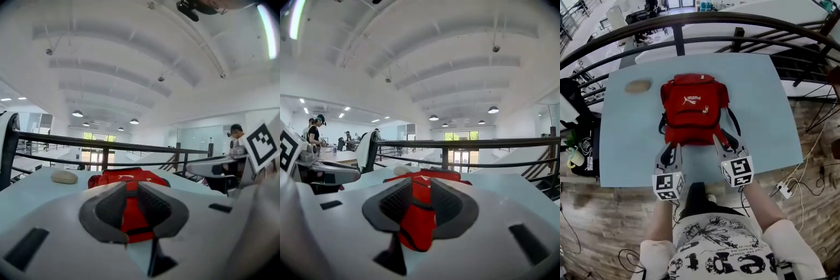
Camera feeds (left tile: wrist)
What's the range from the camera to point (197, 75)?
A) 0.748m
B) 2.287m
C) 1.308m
B
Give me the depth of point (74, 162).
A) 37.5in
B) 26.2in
B
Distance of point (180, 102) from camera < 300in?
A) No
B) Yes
B
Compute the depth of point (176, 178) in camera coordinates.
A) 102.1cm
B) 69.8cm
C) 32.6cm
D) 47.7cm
B
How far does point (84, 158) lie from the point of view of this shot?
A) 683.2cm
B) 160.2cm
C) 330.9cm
A
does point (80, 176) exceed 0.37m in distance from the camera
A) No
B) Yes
B
